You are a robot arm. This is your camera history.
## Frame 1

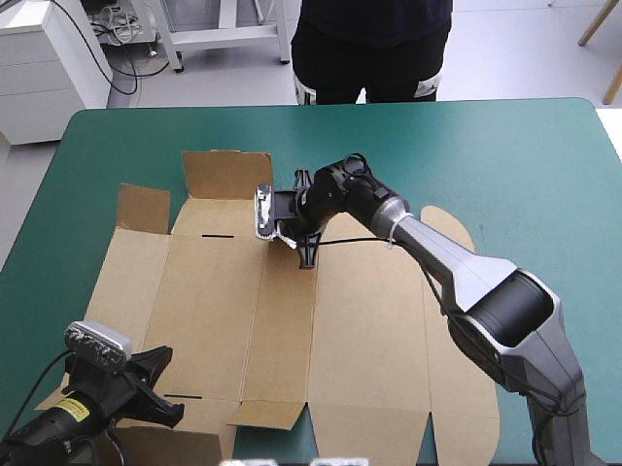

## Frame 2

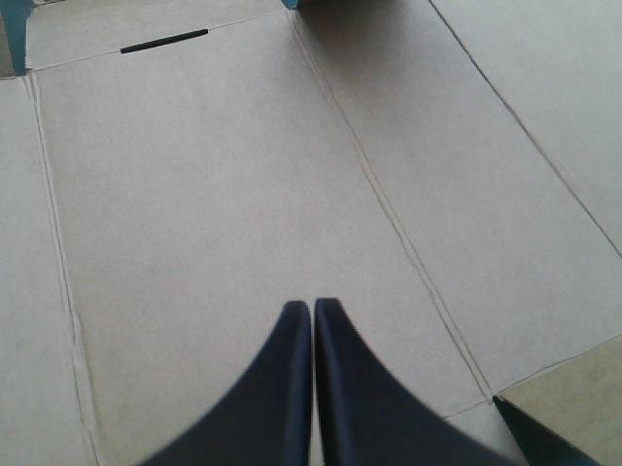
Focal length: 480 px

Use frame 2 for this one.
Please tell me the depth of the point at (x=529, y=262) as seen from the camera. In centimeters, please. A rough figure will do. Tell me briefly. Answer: The point at (x=529, y=262) sits about 29 cm away.
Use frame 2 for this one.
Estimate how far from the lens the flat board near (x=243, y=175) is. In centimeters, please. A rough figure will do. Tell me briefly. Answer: Approximately 32 cm.
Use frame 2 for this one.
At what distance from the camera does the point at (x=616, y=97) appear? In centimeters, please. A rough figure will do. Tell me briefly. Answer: It's roughly 37 cm from the lens.
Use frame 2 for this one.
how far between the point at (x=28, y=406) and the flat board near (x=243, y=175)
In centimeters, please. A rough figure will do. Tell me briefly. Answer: About 17 cm, straight-line.
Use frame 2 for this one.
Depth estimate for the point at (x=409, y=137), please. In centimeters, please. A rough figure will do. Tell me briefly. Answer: The camera is 34 cm from the point at (x=409, y=137).
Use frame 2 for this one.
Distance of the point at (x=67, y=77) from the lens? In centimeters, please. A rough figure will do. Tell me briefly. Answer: 36 cm.
